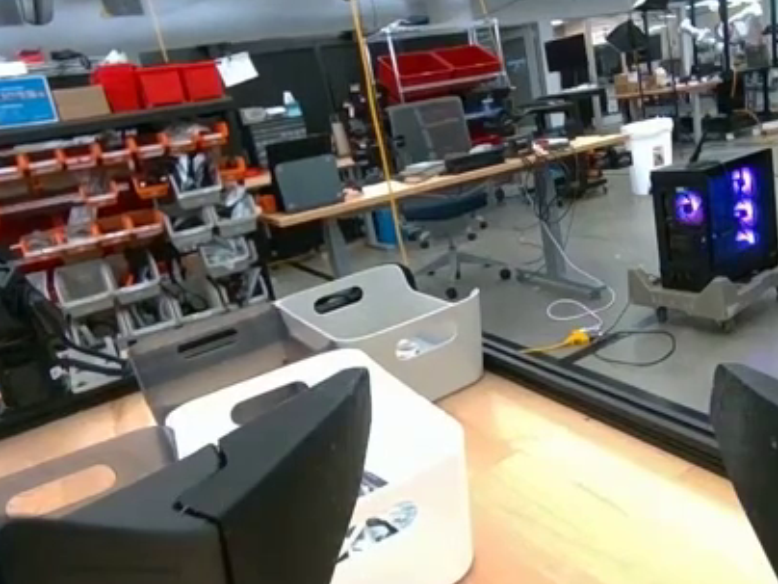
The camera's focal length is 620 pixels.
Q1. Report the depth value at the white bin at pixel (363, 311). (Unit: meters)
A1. In this image, the depth of the white bin at pixel (363, 311) is roughly 0.692 m.

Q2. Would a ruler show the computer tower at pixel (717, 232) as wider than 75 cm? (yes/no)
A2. no

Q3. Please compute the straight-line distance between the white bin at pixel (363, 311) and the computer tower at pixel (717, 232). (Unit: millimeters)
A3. The white bin at pixel (363, 311) and the computer tower at pixel (717, 232) are 2117 mm apart.

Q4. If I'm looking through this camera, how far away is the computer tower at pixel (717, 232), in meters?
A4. In camera coordinates, the computer tower at pixel (717, 232) has a depth of 2.494 m.

